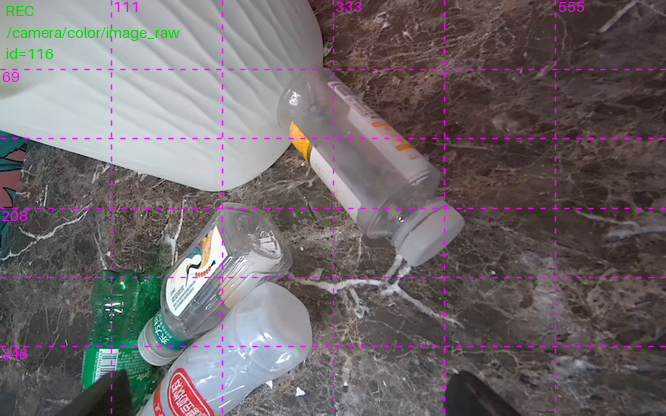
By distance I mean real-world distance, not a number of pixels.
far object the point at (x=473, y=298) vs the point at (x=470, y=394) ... the point at (x=473, y=298)
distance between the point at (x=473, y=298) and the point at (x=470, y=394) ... 6 in
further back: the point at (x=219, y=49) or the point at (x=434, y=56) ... the point at (x=434, y=56)
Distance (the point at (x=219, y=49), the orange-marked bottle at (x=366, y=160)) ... 4 in
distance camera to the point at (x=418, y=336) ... 9 in
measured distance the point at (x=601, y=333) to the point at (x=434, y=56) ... 8 in
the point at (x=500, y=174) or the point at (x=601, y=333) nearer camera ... the point at (x=601, y=333)
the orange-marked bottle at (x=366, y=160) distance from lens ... 8 in
